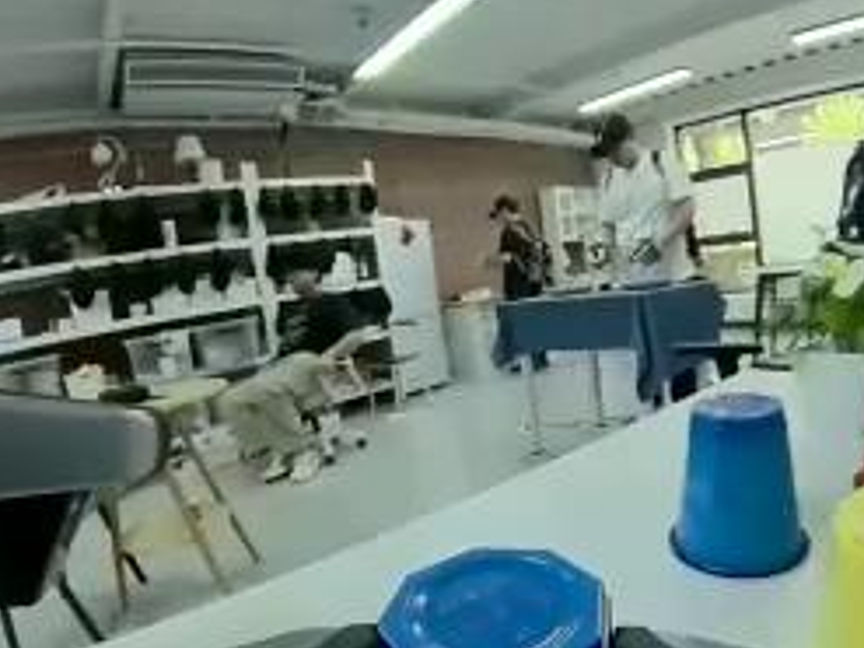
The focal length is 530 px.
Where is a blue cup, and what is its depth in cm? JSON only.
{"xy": [743, 509], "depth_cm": 23.0}
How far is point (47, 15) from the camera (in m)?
2.172
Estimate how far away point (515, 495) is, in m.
0.371
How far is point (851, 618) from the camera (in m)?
0.122
